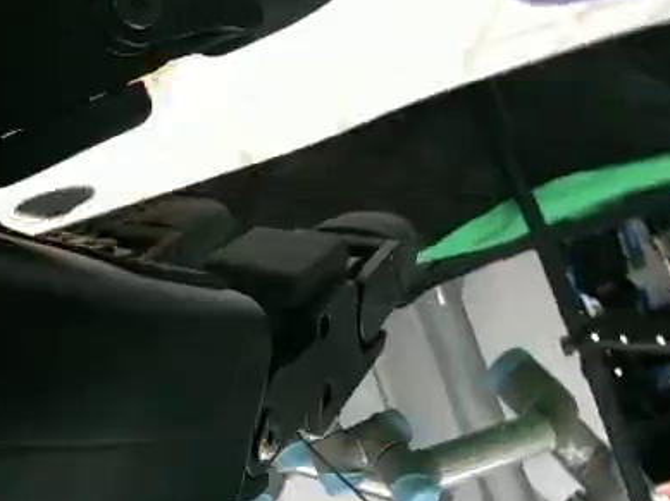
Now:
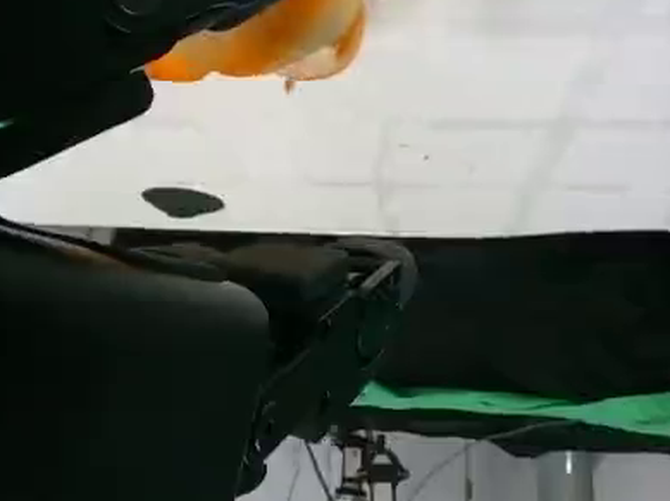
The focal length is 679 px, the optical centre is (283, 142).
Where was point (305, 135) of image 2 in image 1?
[157, 109]
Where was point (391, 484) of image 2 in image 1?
hidden
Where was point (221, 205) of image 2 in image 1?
[91, 193]
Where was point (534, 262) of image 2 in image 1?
[365, 145]
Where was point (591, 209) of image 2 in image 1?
[397, 90]
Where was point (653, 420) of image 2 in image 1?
[488, 236]
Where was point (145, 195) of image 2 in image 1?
[19, 209]
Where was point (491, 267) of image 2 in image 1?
[332, 162]
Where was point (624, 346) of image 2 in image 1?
[453, 187]
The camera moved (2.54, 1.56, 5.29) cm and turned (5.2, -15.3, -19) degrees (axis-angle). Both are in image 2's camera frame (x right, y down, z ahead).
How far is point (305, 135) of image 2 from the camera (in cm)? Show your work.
Match in image 1: (157, 109)
Lens distortion: small
With the camera's turn undone = (157, 109) rotated by (-5.2, 15.3, 19) degrees = (344, 161)
Parallax in x = 344 - 305 = 39 px
Pixels from centre = 344 - 283 = 61 px
Depth = (focal length · move right - pixels from centre · move ahead) / parallax = (679 · 2.54 - 61 · 5.29) / 39 = (1724.66 - 322.69) / 39 = 1401.97 / 39 = 35.9 cm
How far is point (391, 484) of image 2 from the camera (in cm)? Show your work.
Match in image 1: hidden, so can't triangulate
Depth by eye ≈ 127.4 cm
